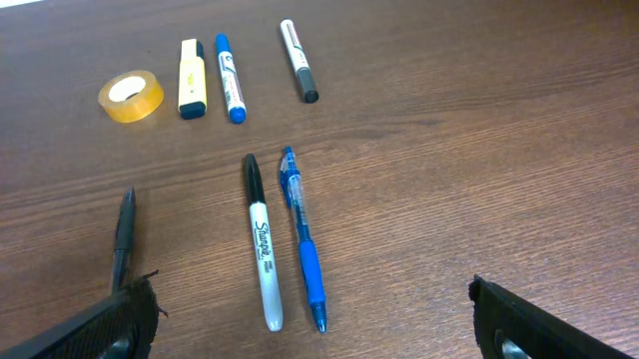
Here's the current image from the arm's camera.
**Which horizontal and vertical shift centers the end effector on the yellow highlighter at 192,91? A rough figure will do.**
That's 12 cm to the left and 2 cm up.

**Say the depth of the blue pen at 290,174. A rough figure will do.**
Maybe 25 cm.

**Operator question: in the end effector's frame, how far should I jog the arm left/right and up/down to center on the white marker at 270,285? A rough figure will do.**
The in-plane displacement from the gripper axis to the white marker at 270,285 amounts to 3 cm to the left and 7 cm down.

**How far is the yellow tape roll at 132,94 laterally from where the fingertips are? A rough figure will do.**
I'd say 18 cm to the left.

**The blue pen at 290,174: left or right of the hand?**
Left, I think.

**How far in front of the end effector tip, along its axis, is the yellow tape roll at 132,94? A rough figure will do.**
Still 24 cm.

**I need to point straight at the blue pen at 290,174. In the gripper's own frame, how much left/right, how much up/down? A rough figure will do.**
The in-plane displacement from the gripper axis to the blue pen at 290,174 amounts to 2 cm to the left and 3 cm down.

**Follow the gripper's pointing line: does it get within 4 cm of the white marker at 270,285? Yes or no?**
no

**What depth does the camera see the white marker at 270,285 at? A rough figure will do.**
It's about 20 cm away.

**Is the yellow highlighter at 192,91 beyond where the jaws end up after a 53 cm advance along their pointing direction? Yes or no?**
no

